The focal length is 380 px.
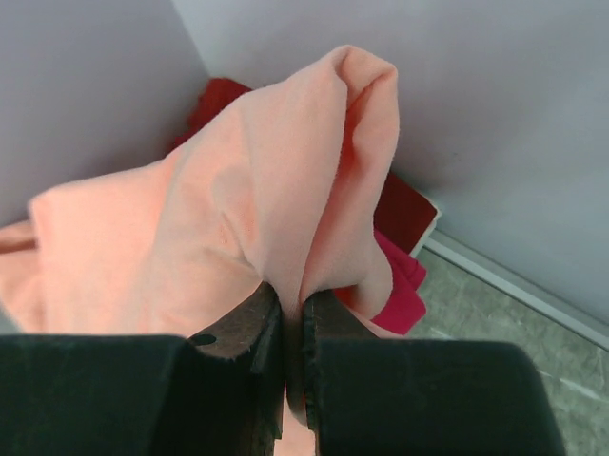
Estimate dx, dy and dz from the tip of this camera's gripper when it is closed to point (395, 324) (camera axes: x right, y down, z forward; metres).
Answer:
(0.064, 0.051, 0.114)

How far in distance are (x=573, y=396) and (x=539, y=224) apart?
15.5 cm

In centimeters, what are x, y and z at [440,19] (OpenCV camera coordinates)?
(5.5, -8.8, 15.8)

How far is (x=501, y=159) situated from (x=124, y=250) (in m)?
0.23

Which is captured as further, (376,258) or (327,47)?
(327,47)

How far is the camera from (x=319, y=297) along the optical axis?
0.346ft

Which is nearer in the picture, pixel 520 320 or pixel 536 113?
pixel 536 113

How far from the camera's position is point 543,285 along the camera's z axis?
1.122 feet

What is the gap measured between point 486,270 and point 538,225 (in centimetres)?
8.5

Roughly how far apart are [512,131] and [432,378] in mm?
198

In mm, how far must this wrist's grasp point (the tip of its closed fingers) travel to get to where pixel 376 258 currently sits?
41

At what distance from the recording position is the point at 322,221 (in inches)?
4.04

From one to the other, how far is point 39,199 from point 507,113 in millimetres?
281

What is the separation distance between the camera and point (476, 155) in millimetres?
229

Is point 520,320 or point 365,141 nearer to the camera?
point 365,141

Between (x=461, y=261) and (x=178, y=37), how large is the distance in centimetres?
30.1

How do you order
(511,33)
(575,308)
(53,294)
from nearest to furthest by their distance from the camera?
(511,33) < (53,294) < (575,308)

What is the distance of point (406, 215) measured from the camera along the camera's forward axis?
0.994 feet

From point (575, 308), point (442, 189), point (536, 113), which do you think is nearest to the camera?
point (536, 113)

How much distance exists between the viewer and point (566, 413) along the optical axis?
0.975ft

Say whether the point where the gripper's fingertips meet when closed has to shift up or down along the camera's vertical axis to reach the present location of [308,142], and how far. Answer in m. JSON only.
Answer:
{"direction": "up", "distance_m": 0.040}

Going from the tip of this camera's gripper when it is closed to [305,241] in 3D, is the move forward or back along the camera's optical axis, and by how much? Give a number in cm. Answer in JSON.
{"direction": "back", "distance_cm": 4.9}

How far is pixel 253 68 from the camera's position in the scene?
0.944ft

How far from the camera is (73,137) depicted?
0.818 ft

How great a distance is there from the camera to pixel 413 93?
211mm

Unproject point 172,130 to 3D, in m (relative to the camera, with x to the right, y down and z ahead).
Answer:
(-0.127, -0.087, 0.339)

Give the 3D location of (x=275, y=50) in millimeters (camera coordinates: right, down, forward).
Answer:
(-25, -118, 249)
